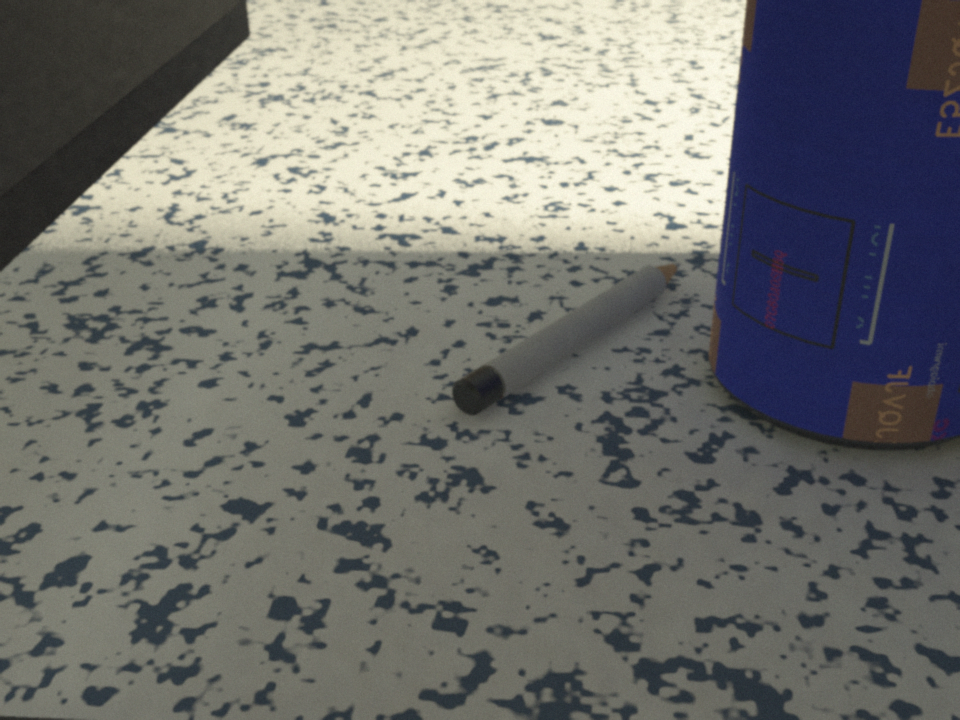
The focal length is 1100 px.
<question>Find the depth of the spot at pixel (947,235).
A. 0.231 m
B. 0.403 m
C. 1.227 m
D. 0.703 m</question>
<answer>A.</answer>
<question>How far is the pen at (559,339) from where the picture was taken?
A. 0.295 m
B. 0.210 m
C. 0.149 m
D. 0.416 m</question>
<answer>A.</answer>
<question>How far does the spot at pixel (721,280) lie from the point of view of this shot?
A. 0.417 m
B. 0.276 m</question>
<answer>B.</answer>
<question>0.4 m: is the spot at pixel (30,161) farther than that from the camera?
A. No
B. Yes</question>
<answer>A.</answer>
